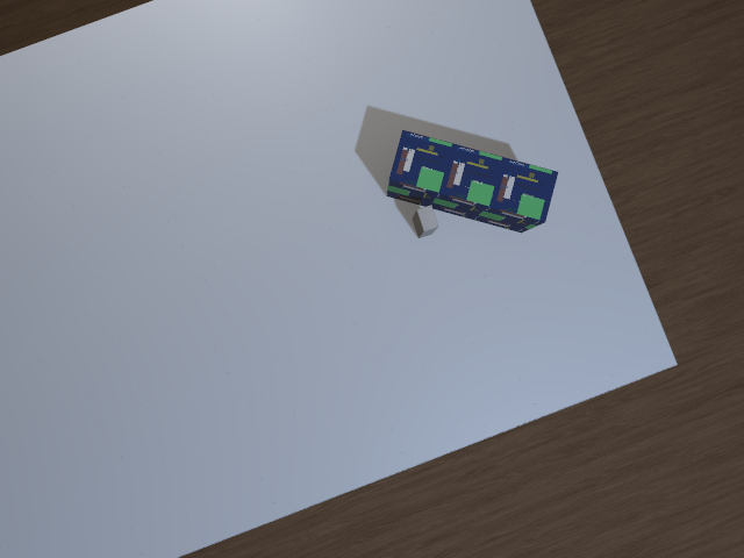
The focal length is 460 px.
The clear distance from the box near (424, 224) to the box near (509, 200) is 0.4 inches.
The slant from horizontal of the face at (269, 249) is 0 degrees.
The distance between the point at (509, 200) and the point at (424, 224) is 3.9 inches.
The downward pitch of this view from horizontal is 88 degrees.
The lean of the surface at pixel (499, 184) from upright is 90 degrees.
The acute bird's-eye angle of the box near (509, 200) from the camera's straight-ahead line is 76 degrees.
